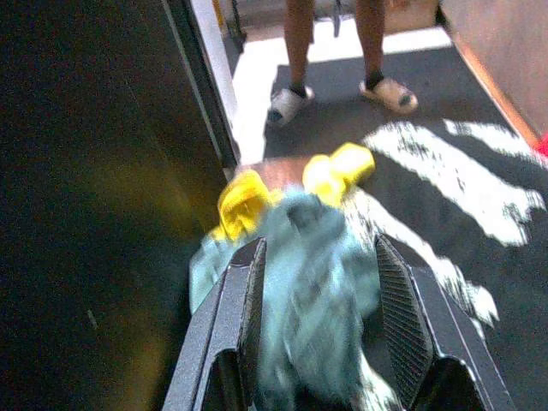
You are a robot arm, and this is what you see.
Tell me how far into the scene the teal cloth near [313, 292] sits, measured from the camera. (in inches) Approx. 7.1 inches
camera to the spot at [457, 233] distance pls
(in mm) Approx. 213 millimeters
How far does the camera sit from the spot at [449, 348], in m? Approx. 0.068 meters
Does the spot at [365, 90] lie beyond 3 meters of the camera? No
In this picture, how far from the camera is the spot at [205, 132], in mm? Approx. 333 millimeters
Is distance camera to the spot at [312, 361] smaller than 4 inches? No
